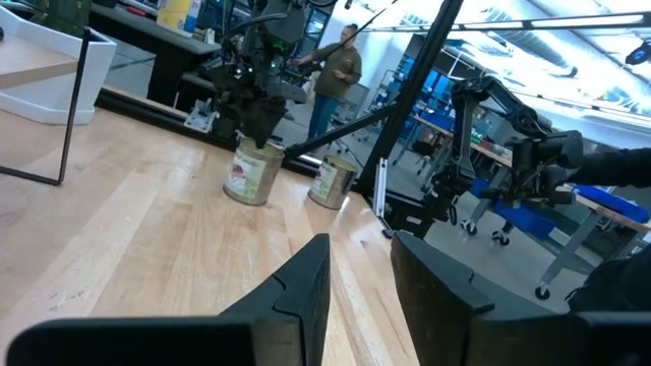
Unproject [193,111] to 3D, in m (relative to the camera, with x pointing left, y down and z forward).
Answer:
(0.325, -0.183, 0.796)

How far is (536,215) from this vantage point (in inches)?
131.83

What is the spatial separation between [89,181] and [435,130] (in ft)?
16.305

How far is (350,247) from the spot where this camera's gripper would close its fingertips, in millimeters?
441

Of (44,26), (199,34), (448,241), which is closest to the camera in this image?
(44,26)

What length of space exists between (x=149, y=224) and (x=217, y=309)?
5.76 inches

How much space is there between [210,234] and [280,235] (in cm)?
10.5

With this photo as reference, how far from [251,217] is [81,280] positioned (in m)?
0.244

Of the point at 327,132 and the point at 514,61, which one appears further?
the point at 514,61

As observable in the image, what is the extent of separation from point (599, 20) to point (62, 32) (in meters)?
4.939

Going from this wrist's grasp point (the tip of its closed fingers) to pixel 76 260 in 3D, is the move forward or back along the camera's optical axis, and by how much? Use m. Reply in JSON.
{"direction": "forward", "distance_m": 0.183}

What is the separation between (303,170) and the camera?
0.790 meters

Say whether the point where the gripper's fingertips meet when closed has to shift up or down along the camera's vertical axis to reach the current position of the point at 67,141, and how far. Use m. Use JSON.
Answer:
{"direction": "up", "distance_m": 0.069}

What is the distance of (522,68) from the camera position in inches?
187.14

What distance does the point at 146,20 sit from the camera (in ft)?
3.250

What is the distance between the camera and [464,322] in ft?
0.197

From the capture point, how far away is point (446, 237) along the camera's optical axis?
363.8 centimetres

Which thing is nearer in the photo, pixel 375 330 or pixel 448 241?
pixel 375 330

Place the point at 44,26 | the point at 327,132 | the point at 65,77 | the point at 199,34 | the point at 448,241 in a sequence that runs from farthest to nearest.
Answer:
the point at 448,241
the point at 199,34
the point at 327,132
the point at 65,77
the point at 44,26

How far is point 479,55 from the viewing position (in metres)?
4.840

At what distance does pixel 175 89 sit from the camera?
0.999 metres

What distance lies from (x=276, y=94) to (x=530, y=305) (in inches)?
18.11

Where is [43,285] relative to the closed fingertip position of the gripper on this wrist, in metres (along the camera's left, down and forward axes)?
(0.236, 0.059, 0.149)

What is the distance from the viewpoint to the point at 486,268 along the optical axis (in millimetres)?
3287

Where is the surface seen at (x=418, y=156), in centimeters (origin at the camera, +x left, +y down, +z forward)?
(-139.3, -47.3, 506.6)

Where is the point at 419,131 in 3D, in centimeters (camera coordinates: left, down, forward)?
(-141.2, -85.0, 507.2)

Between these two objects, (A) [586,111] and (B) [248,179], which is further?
(A) [586,111]
